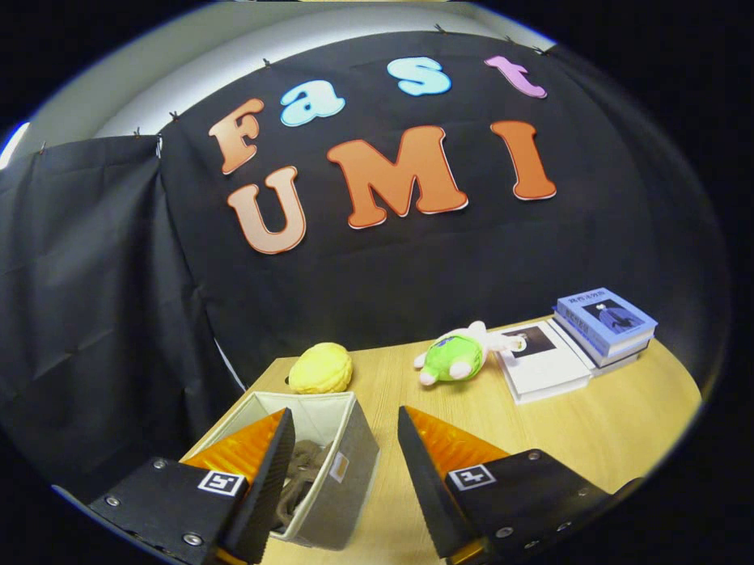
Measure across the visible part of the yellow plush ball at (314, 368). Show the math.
Actual size ~ 14.5 cm
Edge pixels: (291, 368), (352, 368)
Size in the image = 352 - 291 = 61 px
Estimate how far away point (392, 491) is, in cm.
29.8
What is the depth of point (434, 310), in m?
0.799
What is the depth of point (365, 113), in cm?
62.4
